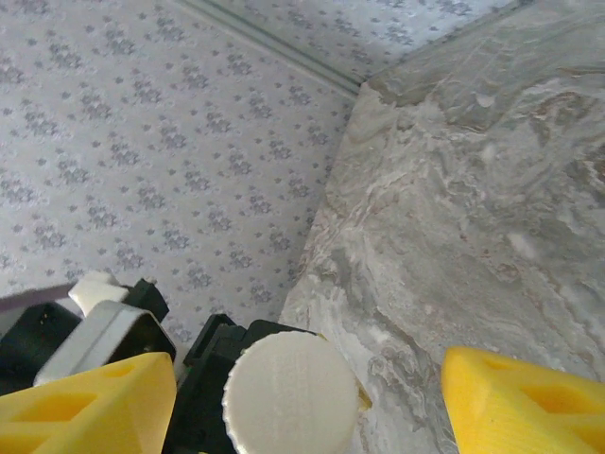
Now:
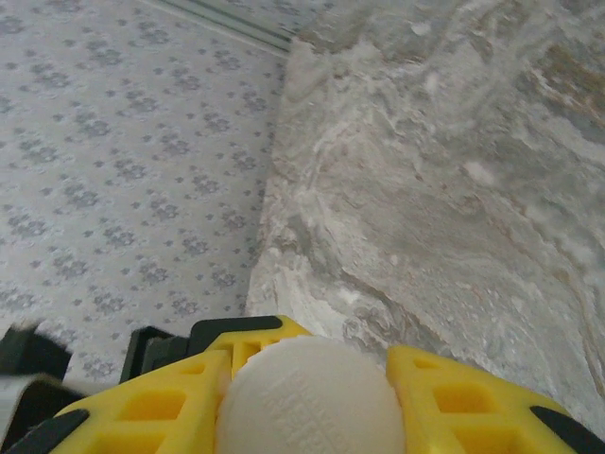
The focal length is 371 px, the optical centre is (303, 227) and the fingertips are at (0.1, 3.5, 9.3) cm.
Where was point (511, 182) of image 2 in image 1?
[551, 259]
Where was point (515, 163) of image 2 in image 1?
[557, 243]
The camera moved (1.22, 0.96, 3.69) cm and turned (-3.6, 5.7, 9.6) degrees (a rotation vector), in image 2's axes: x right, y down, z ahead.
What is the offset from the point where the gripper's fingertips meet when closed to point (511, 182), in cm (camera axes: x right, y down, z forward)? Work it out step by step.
Match in image 1: (551, 259)
Lens distortion: small, but there's too little parallax to triangulate reliably
Depth: about 26.7 cm
Right of the camera: about 15.2 cm
Down from the camera: about -3.3 cm
From the fingertips = (right, down, depth) - fingertips = (15.2, -3.3, 26.7) - (0.1, 3.5, 9.3) = (15.1, -6.8, 17.4) cm
Is that point where the fingertips would close? no
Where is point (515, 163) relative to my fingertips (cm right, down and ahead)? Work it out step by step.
Match in image 1: (557, 243)
Lens distortion: small
Without the rotation = (557, 243) rotated by (3.6, -5.7, -9.6) degrees = (504, 182)
Parallax in y = 182 - 163 = 19 px
Pixels from centre = 182 - 227 = -45 px
Depth = (focal length * move down - pixels from centre * move ahead) / parallax = (371 * 0.96 - (-45) * 3.69) / 19 = (356.16 - (-166.05)) / 19 = 522.21 / 19 = 27.5 cm
Right of the camera: about 15.9 cm
Down from the camera: about -4.8 cm
From the fingertips = (right, down, depth) - fingertips = (15.9, -4.8, 27.5) - (0.1, 3.5, 9.3) = (15.8, -8.3, 18.2) cm
Is that point where the fingertips would close? no
